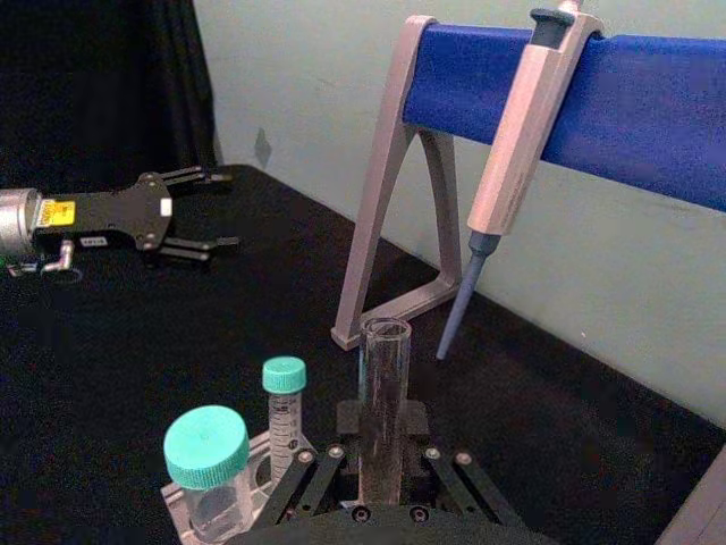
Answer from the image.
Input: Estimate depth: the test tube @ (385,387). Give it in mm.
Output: Around 139 millimeters.
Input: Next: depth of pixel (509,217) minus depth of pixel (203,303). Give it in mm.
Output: Around -223 millimeters.
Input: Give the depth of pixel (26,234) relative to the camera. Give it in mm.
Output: Around 322 millimeters.
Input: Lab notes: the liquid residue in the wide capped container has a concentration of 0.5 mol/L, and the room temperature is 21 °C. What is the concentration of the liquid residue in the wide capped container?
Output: The concentration of the liquid residue is 0.5 mol/L.
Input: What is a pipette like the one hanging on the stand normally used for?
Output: It is used to measure and transfer small amounts of liquid.
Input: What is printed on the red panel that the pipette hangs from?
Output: The panel the pipette hangs from is blue, not red, and no printing can be seen on it.
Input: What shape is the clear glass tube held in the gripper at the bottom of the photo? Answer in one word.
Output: Cylindrical
